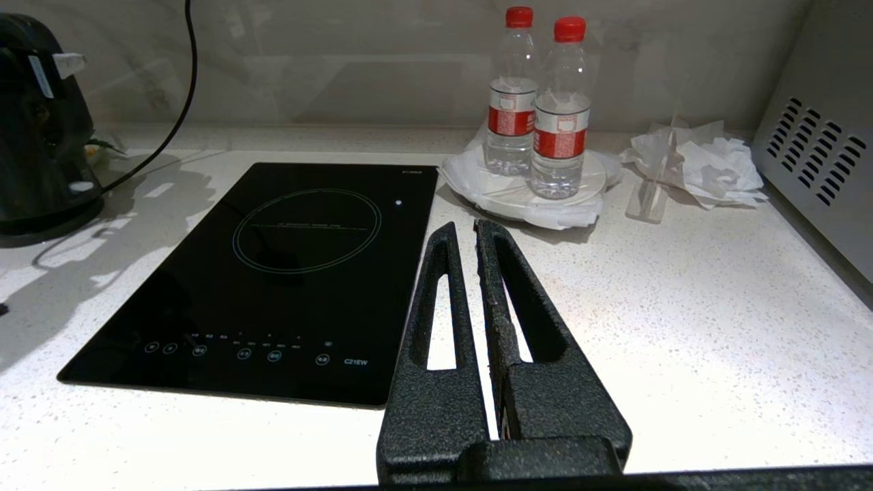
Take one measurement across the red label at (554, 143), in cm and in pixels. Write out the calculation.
Actual size: about 5.6 cm
Edges: (534, 143), (584, 144)
Size in the image = sqrt((584 - 534)^2 + (144 - 143)^2) = 50 px
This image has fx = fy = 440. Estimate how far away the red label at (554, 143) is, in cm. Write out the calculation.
Depth = focal length * actual size / size in the image = 440 * 5.6 / 50 = 49.3 cm
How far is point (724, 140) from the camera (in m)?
0.625
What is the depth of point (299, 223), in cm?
56.6
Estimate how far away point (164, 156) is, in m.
0.740
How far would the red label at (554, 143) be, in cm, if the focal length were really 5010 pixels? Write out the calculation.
Depth = focal length * actual size / size in the image = 5010 * 5.6 / 50 = 561.1 cm
